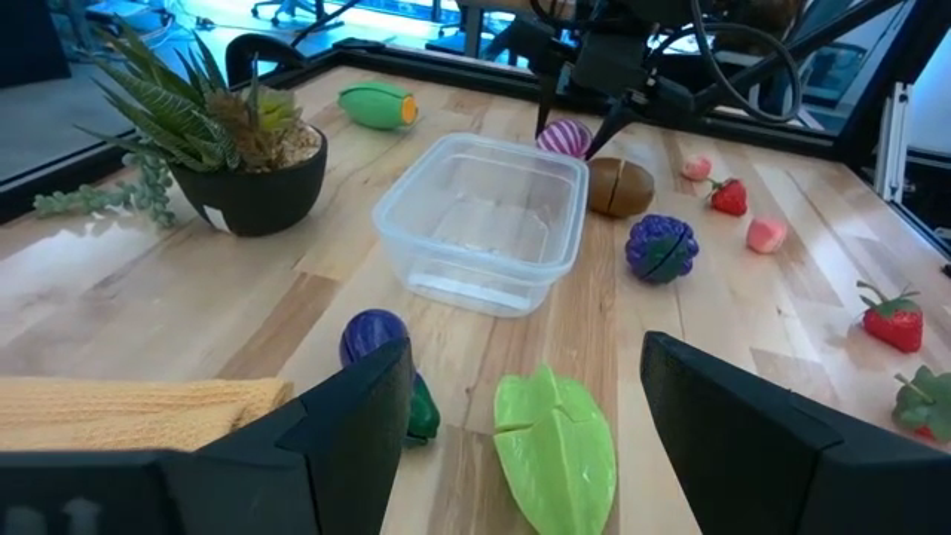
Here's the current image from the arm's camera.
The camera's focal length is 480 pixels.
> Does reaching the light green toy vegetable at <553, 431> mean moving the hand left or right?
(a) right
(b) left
a
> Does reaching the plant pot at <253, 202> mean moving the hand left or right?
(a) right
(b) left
b
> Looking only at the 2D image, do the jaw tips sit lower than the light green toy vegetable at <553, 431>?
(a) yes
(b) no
b
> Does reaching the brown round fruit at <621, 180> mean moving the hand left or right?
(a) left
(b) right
b
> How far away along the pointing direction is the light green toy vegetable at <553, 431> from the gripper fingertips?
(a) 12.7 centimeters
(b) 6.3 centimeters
b
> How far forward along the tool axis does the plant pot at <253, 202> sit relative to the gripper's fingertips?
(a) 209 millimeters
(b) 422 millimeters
a
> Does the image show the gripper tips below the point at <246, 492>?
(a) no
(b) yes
a
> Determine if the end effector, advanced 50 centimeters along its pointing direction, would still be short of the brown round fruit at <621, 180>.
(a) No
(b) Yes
a
